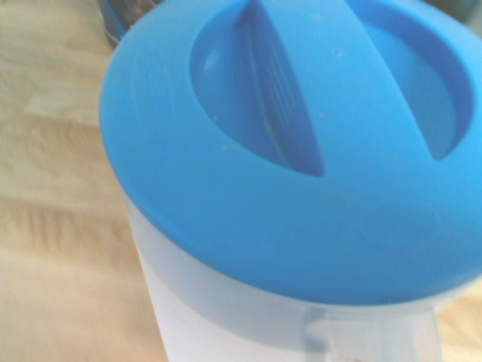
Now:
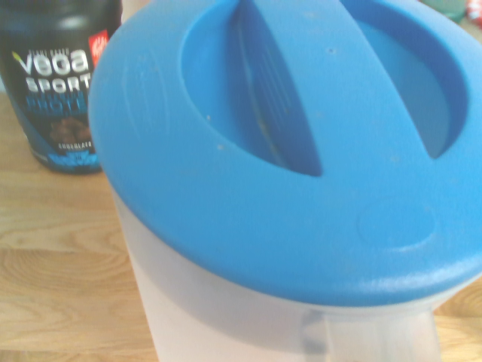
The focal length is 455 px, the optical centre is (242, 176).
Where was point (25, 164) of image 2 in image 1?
[97, 45]
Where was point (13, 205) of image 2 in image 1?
[82, 82]
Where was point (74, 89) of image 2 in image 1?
out of view
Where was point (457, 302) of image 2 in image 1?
out of view
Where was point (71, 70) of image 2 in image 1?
out of view
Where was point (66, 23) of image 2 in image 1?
out of view
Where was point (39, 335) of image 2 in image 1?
[94, 202]
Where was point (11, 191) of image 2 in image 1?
[82, 69]
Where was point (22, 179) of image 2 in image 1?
[94, 59]
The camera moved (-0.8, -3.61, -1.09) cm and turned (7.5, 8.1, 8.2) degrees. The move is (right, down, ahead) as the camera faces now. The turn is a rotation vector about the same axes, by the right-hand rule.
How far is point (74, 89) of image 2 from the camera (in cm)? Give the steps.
Same point in image 1: out of view, so can't triangulate
Depth ≈ 40.5 cm
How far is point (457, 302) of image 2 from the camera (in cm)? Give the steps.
Same point in image 1: out of view, so can't triangulate
Depth ≈ 45.1 cm
